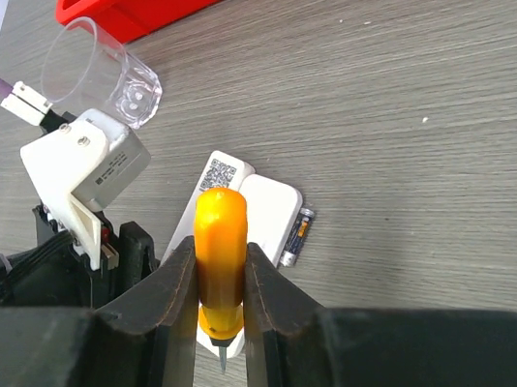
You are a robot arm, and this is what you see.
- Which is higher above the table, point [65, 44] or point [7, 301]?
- Point [7, 301]
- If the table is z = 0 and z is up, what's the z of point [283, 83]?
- About 0.0 inches
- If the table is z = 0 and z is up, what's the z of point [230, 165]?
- About 0.7 inches
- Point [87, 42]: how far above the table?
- About 2.7 inches
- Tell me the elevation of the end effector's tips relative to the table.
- About 5.0 inches
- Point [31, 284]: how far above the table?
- About 5.5 inches
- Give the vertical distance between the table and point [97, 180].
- About 5.6 inches
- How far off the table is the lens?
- About 9.8 inches
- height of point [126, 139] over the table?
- About 5.5 inches
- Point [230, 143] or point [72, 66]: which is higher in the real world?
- Point [72, 66]
